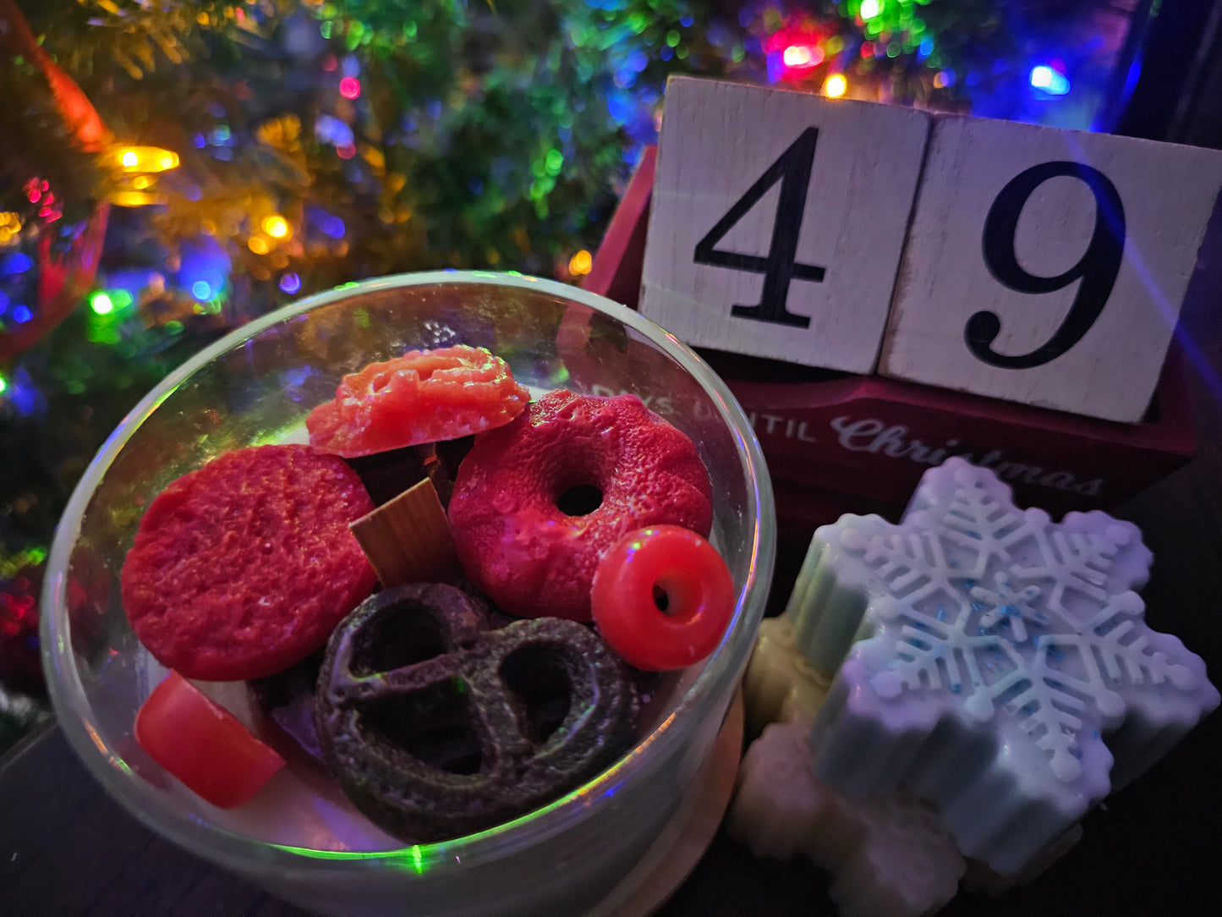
Please estimate how far the red wooden block base located at (906, 422) lies from the black numeral 4 located at (781, 235). Report lengths in centimeters.
Roughly 4.2 cm

What's the range from the camera to the black numeral 9 located at (1023, 282) (centimeters)?
Roughly 17.7 cm

How far are the black numeral 9 located at (1023, 282) and the red wax donut located at (570, 496) from each other (centimeters)?
Roughly 9.0 cm

